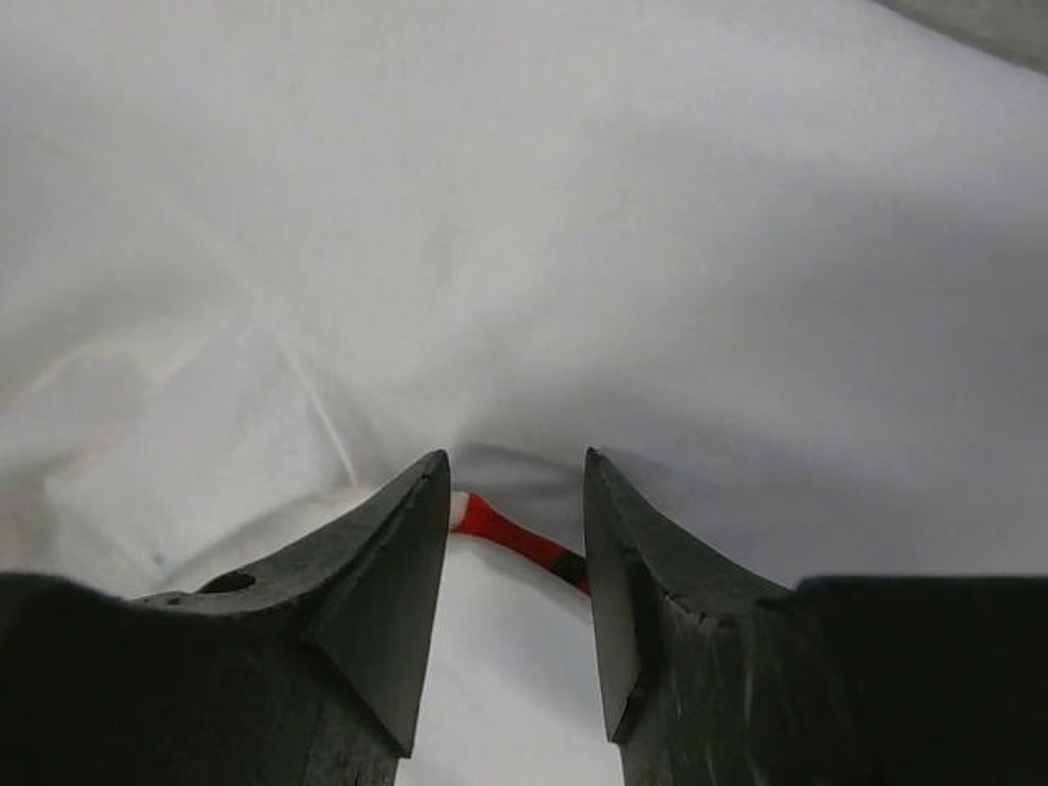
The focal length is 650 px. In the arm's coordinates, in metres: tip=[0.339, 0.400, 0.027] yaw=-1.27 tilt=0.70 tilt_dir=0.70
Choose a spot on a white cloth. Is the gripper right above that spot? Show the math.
White cloth: at (321, 241)
Spot straight below the gripper: (525, 458)
Gap right in the picture ~ -0.053 m
Gap up in the picture ~ 0.052 m
Picture right, in the arm's axes = (cos(yaw), sin(yaw)) = (cos(-1.27), sin(-1.27)) = (0.296, -0.955)
Picture up, in the arm's axes = (-sin(yaw), cos(yaw)) = (0.955, 0.296)
Move = gap right * picture right + gap up * picture up = -0.053 * (0.296, -0.955) + 0.052 * (0.955, 0.296) = (0.034, 0.066) m
Target = tip + move = (0.339, 0.400) + (0.034, 0.066) = (0.373, 0.466) m
Length of the move = sqrt(0.034**2 + 0.066**2) = 0.074 m
Lined up (within 0.02 m)? 0.074 >= 0.02, so no
